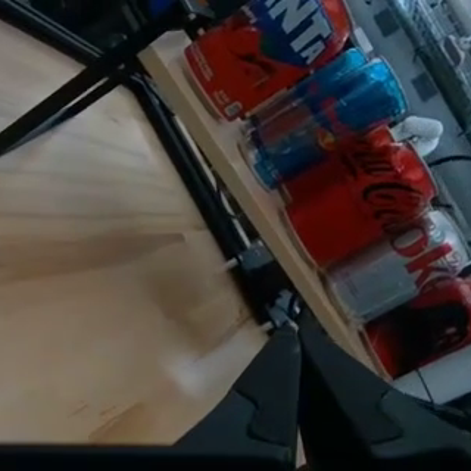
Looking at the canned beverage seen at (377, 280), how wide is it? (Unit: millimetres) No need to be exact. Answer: 56 mm.
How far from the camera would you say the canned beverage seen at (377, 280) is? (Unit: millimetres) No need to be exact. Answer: 417 mm.
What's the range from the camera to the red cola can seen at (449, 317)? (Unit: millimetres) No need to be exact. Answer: 444 mm.
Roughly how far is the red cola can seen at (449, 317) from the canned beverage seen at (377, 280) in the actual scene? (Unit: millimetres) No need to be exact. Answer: 87 mm.
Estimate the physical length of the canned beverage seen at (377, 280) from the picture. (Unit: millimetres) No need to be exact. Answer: 117 mm.
